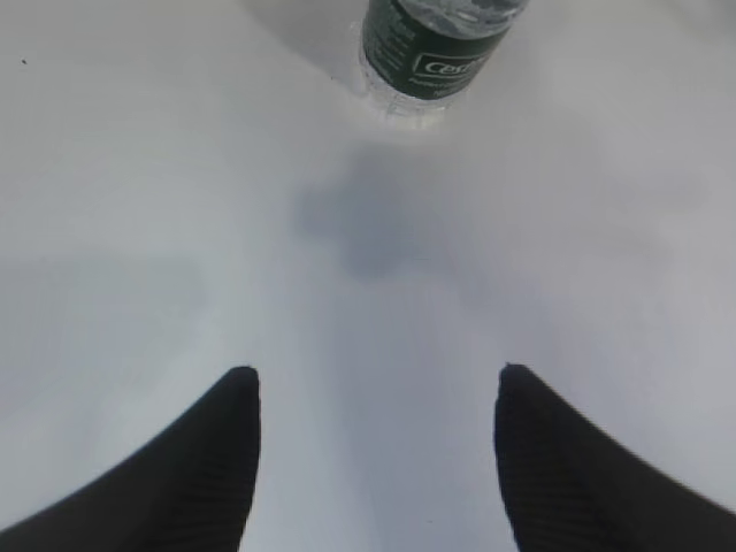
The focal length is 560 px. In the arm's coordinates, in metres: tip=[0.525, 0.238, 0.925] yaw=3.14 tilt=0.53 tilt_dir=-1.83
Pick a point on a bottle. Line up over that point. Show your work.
Bottle: pixel (434, 51)
Spot straight below the gripper: (330, 372)
Error right in the picture ≈ 0.028 m
Error up in the picture ≈ 0.113 m
Picture right, in the arm's axes = (cos(yaw), sin(yaw)) = (cos(3.14), sin(3.14)) = (-1.000, 0.002)
Picture up, in the arm's axes = (-sin(yaw), cos(yaw)) = (-0.002, -1.000)
Move = error right × picture right + error up × picture up = 0.028 × (-1.000, 0.002) + 0.113 × (-0.002, -1.000) = (-0.028, -0.113) m
Goal = tip + move = (0.525, 0.238) + (-0.028, -0.113) = (0.497, 0.125) m
Distance to move = √((-0.028)² + (-0.113)²) = 0.116 m
Already lined up (within 0.02 m)? 0.116 ≥ 0.02, so no
